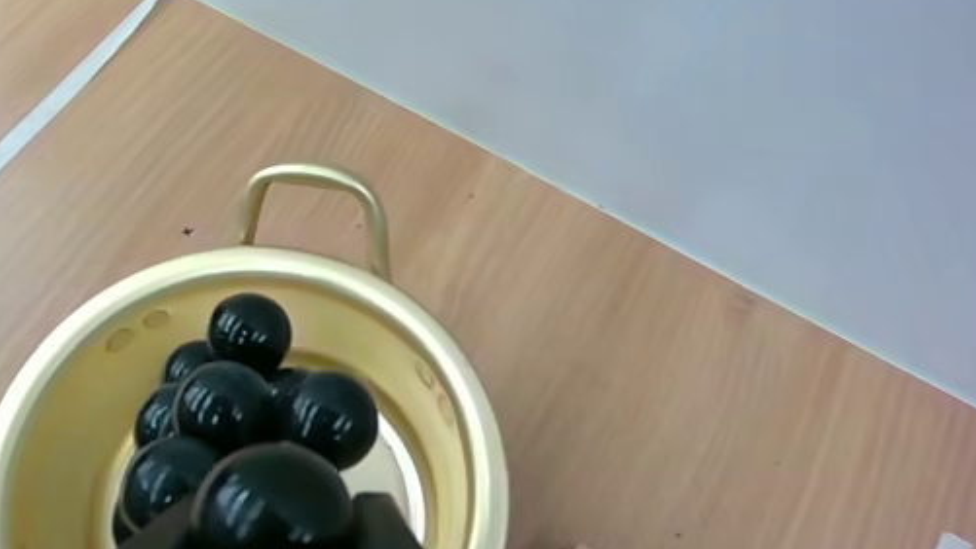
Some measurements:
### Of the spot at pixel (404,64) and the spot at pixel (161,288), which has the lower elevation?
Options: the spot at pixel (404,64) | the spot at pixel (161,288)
the spot at pixel (404,64)

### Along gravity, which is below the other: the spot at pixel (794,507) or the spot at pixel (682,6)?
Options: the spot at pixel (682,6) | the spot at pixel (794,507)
the spot at pixel (794,507)

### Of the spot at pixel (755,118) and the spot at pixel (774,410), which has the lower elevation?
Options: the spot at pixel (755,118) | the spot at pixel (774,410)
the spot at pixel (774,410)

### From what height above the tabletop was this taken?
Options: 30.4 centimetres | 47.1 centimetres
30.4 centimetres

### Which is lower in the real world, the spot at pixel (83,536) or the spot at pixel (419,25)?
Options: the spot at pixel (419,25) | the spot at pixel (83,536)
the spot at pixel (83,536)

